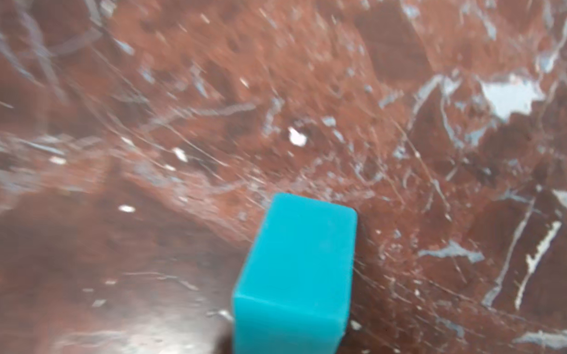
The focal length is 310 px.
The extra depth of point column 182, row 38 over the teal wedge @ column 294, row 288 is 5cm.
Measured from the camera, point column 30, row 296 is 12cm away.
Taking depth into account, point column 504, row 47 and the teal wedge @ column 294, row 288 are 11cm apart.
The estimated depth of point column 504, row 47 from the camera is 11cm.
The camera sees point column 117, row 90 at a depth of 13cm.
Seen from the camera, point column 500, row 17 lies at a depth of 11cm.
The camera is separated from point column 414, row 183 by 11cm.
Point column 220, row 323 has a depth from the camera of 11cm.
